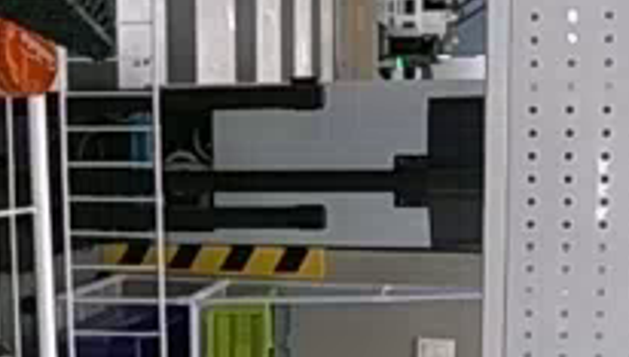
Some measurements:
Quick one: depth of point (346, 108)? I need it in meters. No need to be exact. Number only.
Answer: 2.2
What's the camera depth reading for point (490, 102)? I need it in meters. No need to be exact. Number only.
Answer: 0.5
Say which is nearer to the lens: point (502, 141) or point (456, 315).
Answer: point (502, 141)
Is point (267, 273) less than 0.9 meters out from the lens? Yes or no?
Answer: No
